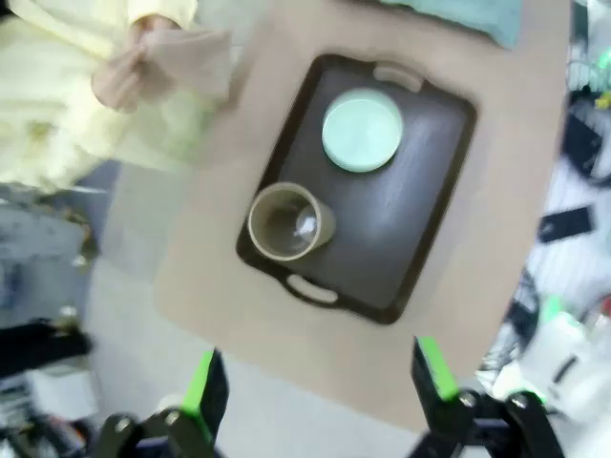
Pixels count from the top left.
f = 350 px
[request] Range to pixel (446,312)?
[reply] 0.51 meters
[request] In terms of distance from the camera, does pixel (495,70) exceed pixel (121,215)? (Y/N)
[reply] N
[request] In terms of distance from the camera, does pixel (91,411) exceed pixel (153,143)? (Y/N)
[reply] Y
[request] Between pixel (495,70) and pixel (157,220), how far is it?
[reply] 1.60 meters
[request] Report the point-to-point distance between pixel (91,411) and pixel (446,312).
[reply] 2.05 meters
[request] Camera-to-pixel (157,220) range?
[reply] 1.65 meters
